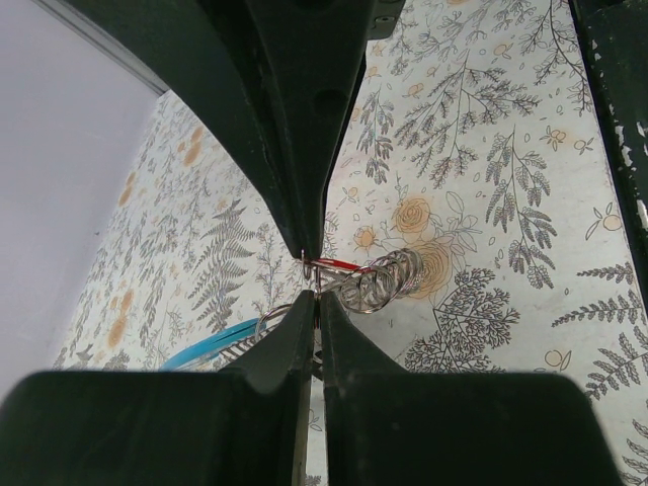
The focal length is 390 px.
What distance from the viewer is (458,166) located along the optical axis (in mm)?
264

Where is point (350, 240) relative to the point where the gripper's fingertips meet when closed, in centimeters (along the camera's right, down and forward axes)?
(2.2, -2.4, 15.0)

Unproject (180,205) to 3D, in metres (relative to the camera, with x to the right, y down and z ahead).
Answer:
(-0.194, -0.058, 0.523)

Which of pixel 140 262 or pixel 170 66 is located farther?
pixel 140 262

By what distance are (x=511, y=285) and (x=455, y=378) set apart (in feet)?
0.646

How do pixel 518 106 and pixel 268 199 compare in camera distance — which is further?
pixel 518 106

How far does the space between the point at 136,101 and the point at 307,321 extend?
0.865 metres

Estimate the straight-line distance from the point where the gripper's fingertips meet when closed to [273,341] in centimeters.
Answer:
5.6

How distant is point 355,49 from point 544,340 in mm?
174

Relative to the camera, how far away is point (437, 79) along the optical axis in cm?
31.0

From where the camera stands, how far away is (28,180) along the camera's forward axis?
0.629 m

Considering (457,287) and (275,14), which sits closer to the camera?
(275,14)

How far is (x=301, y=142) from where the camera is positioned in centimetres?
10.1

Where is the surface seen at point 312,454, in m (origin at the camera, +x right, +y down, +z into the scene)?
(-0.009, 0.129, 0.245)

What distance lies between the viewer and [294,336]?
97 mm

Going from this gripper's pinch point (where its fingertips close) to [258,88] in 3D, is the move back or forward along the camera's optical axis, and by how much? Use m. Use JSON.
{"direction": "back", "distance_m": 0.062}

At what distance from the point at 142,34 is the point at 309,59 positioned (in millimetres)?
30

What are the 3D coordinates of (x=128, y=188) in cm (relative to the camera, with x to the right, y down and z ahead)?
(-35.3, -10.6, 69.6)

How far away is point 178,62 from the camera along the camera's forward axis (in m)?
0.077

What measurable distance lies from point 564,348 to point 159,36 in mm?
200

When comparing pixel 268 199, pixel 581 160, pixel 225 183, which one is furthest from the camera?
pixel 225 183

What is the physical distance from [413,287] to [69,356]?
539 mm

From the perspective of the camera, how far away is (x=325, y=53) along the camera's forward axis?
7.4 centimetres

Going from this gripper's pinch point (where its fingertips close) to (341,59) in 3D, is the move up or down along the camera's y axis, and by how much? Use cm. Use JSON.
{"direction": "up", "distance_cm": 5.5}

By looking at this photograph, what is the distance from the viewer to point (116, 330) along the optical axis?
0.491 m

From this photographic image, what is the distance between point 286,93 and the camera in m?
0.086

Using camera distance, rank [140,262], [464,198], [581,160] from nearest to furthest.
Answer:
[581,160] < [464,198] < [140,262]
